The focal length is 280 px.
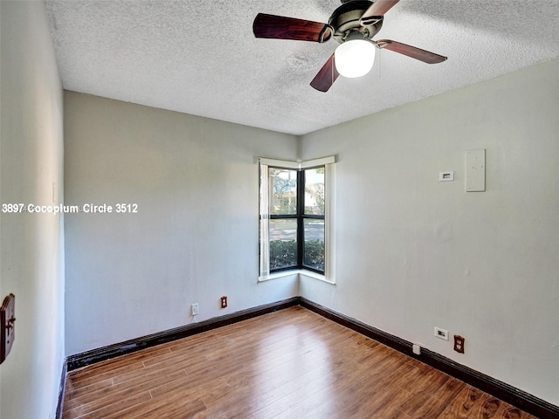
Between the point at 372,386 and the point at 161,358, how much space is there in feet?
6.05

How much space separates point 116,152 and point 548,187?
3.37 m

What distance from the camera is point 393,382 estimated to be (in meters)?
2.19

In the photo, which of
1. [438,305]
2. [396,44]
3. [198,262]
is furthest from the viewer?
[198,262]

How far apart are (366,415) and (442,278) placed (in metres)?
1.25

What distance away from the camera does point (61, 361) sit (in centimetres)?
212

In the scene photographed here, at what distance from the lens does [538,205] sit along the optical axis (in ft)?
6.18

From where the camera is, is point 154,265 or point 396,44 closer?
point 396,44

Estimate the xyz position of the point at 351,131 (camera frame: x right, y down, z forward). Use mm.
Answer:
(820, -890, 3146)

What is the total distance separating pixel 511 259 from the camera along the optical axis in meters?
2.01

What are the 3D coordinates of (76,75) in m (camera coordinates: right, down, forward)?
(-1.50, -0.99, 2.05)

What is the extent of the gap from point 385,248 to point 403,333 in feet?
2.67

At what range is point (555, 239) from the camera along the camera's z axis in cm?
181

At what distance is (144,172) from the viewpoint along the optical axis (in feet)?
8.72

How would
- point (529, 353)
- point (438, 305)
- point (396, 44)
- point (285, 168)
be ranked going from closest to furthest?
point (396, 44) < point (529, 353) < point (438, 305) < point (285, 168)

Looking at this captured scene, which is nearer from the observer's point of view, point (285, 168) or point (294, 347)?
point (294, 347)

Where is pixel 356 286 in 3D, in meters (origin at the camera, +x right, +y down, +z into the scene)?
(0.87, 0.87, 3.10)

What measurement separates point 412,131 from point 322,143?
1163 millimetres

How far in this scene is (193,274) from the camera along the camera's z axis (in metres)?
2.97

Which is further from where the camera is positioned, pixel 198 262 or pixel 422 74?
pixel 198 262

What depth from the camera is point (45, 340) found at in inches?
53.3

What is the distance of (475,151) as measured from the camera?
217 cm

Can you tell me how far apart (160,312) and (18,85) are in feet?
7.85
